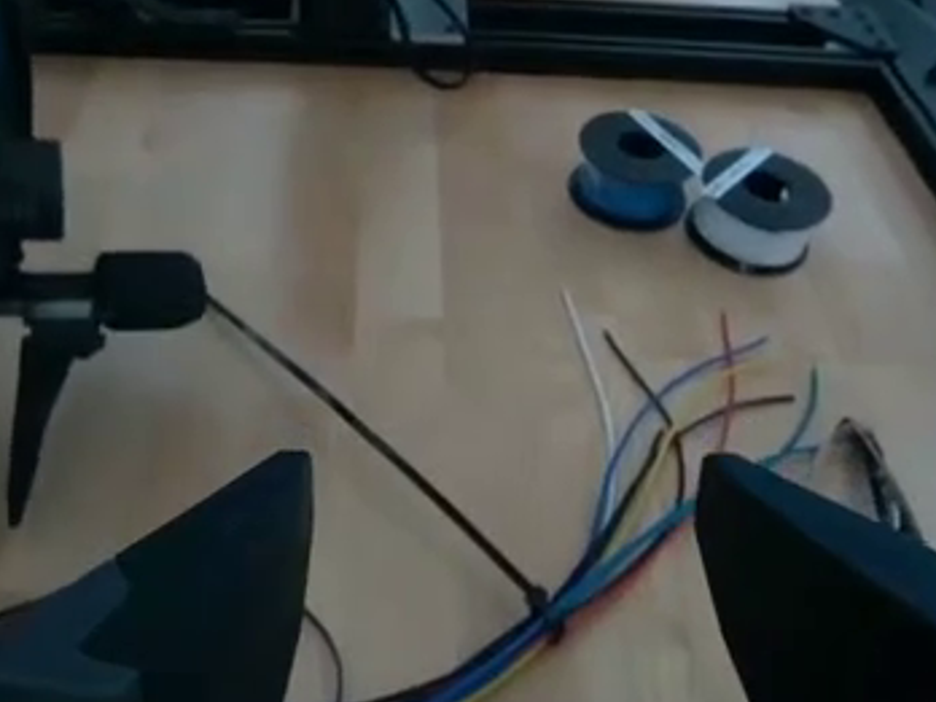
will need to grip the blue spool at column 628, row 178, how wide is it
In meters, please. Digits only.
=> 0.055
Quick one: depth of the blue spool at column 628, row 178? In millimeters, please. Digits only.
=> 459
